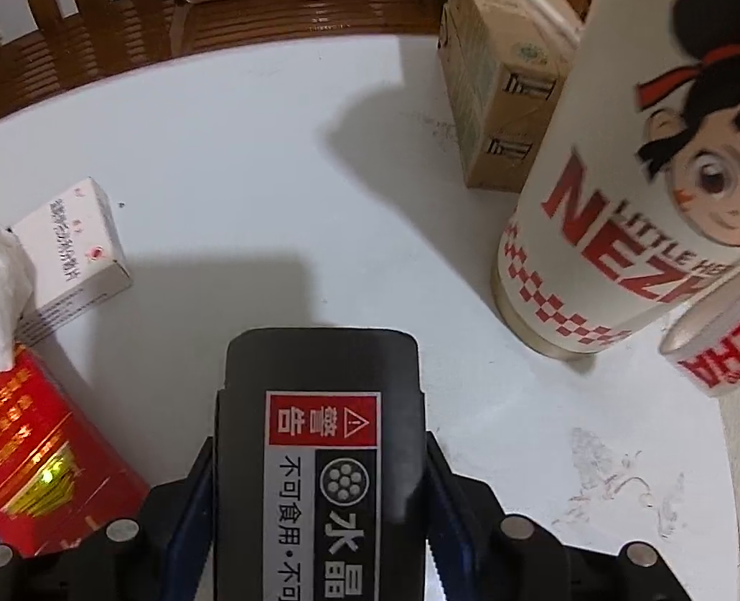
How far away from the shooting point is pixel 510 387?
169mm

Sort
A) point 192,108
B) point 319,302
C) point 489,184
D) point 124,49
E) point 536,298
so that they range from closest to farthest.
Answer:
point 536,298
point 319,302
point 489,184
point 192,108
point 124,49

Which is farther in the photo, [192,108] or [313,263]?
[192,108]

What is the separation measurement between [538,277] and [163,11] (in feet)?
3.09

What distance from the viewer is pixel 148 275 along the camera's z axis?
180 millimetres

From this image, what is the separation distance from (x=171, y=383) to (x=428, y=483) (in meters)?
0.11

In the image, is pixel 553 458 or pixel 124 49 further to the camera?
pixel 124 49

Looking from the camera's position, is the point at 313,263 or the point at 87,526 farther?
the point at 313,263

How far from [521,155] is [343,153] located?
0.09 metres

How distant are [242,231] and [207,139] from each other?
69 millimetres

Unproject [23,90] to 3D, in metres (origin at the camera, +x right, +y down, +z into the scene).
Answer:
(-0.655, -0.436, 0.590)

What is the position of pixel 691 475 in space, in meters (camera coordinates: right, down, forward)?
(0.155, 0.077, 0.155)

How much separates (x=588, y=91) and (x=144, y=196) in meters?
0.20

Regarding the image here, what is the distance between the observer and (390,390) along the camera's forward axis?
0.10 meters

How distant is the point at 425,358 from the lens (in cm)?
17.1

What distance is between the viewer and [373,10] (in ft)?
2.30

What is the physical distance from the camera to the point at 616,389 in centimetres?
17.1

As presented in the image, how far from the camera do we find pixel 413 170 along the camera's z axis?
213 mm

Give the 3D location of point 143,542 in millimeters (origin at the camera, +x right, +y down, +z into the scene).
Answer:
(-42, 45, 66)

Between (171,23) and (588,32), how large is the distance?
0.87 m

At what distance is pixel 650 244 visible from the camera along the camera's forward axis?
0.09m

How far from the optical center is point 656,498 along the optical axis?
15.1 centimetres

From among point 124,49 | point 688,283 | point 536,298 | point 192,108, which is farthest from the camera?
point 124,49
